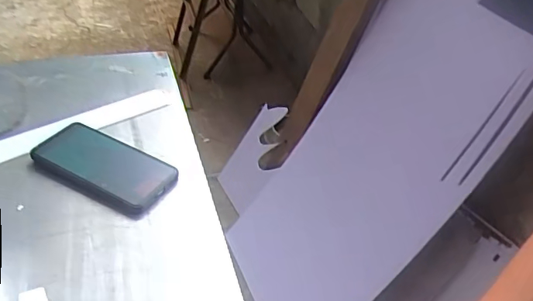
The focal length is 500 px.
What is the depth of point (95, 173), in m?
0.556
